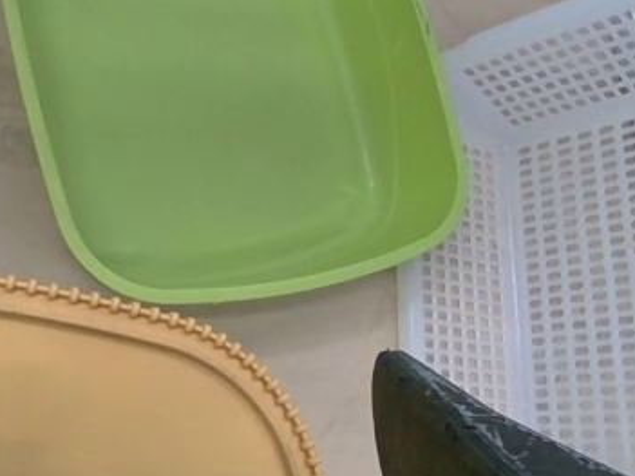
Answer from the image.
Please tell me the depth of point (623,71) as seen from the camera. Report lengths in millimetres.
548 mm
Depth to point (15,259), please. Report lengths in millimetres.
465 mm
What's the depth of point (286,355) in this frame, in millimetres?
529 mm
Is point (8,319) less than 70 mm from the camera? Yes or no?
no
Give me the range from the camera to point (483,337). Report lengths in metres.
0.604 m
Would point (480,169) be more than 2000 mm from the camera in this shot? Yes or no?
no
